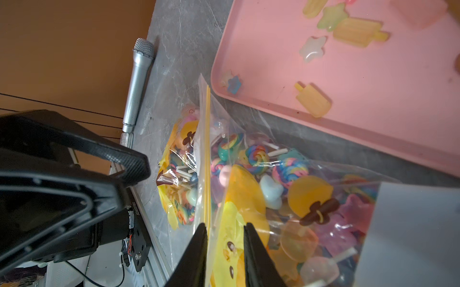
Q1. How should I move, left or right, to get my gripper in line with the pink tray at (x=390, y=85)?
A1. The pink tray at (x=390, y=85)? right.

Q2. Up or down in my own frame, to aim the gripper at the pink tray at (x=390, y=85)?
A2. It's up in the gripper's frame.

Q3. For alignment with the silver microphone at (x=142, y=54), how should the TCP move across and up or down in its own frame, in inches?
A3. Shift 8.0 in left and 3.4 in up.

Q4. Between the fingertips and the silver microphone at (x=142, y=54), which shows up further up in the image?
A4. In the image, the silver microphone at (x=142, y=54) appears further up.

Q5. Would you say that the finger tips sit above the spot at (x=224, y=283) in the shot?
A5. Yes.

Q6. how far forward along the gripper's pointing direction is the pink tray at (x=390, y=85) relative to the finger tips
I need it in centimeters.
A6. 4.9 cm from the fingertips.

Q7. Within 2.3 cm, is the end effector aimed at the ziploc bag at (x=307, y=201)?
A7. no

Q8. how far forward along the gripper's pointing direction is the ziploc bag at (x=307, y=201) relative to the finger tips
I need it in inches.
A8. Estimated 0.5 in.

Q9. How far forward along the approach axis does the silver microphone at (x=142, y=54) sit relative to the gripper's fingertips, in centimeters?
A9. It's 37.3 cm.

